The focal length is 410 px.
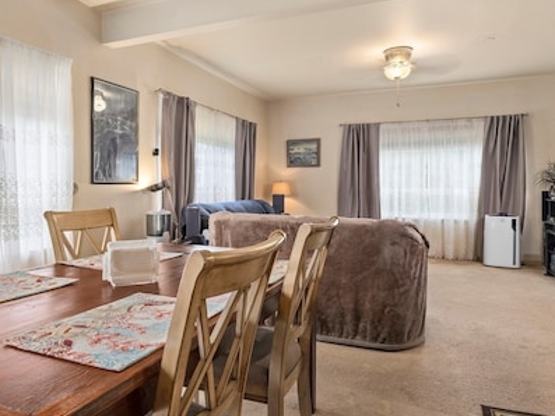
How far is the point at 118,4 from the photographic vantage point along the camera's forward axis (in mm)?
3381

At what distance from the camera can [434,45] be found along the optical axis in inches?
178

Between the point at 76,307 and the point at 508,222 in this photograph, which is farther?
the point at 508,222

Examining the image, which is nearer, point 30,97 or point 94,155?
point 30,97

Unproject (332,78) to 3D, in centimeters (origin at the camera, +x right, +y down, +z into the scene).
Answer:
(76, -187, 591)

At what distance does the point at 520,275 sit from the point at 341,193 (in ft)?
8.84

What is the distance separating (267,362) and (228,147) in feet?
15.2

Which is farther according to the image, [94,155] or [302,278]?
[94,155]

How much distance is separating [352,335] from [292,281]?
1759mm

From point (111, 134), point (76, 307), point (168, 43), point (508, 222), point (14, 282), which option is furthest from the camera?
point (508, 222)

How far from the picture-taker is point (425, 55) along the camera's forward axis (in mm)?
4858

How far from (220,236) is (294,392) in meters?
1.28

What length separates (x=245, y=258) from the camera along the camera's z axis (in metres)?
0.83

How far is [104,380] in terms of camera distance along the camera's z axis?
28.9 inches

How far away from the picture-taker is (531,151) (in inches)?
239

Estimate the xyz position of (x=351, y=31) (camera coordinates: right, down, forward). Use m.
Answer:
(0.72, -1.76, 4.07)

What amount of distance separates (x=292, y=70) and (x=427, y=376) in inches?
163

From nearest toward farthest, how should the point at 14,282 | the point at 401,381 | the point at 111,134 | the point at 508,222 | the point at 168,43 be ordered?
the point at 14,282 < the point at 401,381 < the point at 111,134 < the point at 168,43 < the point at 508,222

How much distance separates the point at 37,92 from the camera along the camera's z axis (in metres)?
2.87

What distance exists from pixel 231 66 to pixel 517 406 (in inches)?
179

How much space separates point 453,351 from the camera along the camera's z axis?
9.48 feet

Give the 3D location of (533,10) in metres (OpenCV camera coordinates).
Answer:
(2.20, -1.72, 3.70)

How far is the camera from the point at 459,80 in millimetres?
6103
